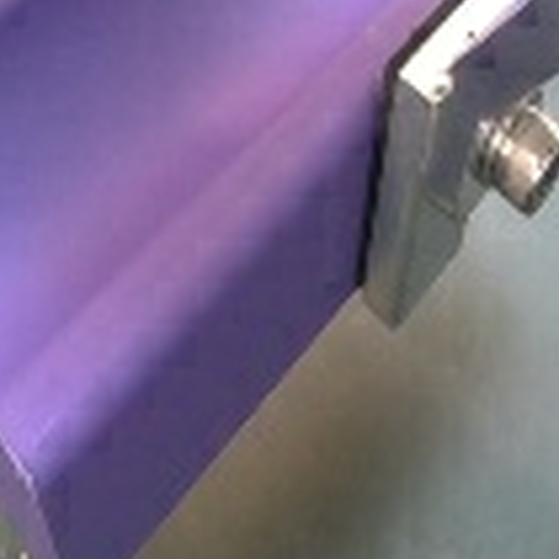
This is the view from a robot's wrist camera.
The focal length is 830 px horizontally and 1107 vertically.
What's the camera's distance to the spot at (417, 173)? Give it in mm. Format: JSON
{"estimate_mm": 117}
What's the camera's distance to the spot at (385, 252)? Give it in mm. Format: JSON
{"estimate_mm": 131}
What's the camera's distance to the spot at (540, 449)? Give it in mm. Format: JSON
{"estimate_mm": 209}
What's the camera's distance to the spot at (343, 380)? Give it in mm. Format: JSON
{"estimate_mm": 214}
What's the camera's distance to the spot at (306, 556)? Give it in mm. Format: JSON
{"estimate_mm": 192}
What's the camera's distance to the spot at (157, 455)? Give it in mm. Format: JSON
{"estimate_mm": 110}
